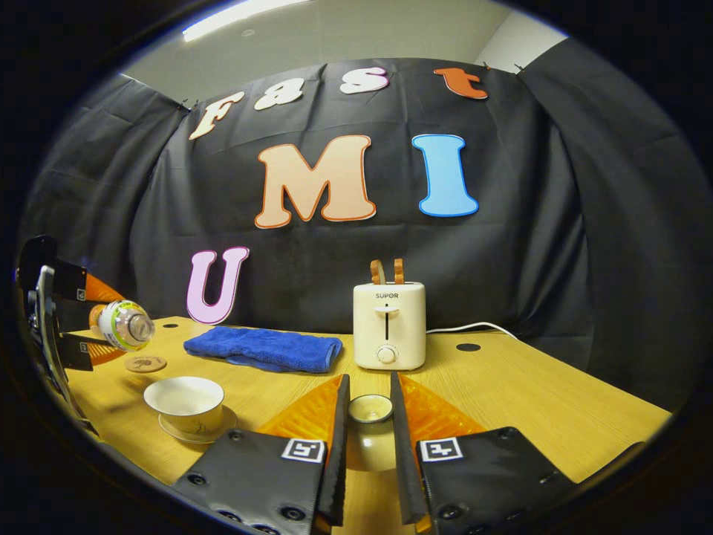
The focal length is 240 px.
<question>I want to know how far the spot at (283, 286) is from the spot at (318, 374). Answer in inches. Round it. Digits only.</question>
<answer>17</answer>
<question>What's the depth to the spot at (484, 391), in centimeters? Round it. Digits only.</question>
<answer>28</answer>
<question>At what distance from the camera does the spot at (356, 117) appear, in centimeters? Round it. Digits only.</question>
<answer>67</answer>
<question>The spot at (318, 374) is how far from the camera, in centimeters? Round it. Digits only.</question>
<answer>40</answer>
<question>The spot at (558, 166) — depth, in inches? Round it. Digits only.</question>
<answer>19</answer>
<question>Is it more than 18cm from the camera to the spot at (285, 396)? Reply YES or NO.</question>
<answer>YES.</answer>
